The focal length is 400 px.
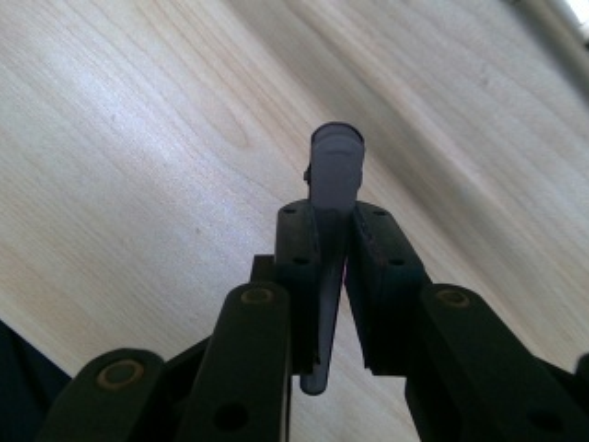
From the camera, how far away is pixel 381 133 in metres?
0.154

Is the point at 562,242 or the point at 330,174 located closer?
the point at 330,174

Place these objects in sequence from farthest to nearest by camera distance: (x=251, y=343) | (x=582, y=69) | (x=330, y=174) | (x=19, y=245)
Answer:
(x=19, y=245) > (x=582, y=69) > (x=330, y=174) > (x=251, y=343)

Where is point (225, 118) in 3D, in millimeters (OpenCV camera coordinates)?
(-27, -40, 155)

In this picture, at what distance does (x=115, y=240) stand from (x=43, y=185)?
0.037m

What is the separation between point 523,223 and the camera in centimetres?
15.8

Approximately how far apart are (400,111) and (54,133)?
5.39 inches

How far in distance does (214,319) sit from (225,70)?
102mm

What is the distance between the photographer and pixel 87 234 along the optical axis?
0.551 feet

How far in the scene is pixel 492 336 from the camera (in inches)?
2.42

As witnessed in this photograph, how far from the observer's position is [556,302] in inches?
6.48

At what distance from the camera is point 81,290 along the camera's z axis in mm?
173

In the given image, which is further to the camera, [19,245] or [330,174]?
[19,245]

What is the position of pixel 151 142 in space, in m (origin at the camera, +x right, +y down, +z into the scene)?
(-0.057, -0.031, 0.159)

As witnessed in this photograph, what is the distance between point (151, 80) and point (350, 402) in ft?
0.520

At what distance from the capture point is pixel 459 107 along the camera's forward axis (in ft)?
0.494

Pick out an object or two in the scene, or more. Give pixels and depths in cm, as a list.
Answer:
- slim grey utensil handle (332,185): 8.9 cm

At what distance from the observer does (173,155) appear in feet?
0.522
